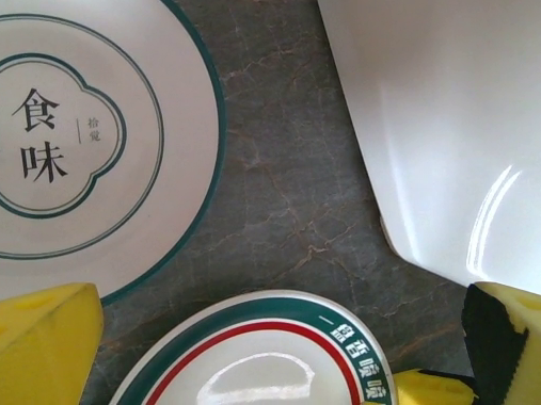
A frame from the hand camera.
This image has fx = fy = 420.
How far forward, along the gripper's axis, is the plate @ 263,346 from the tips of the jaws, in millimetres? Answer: 98 millimetres
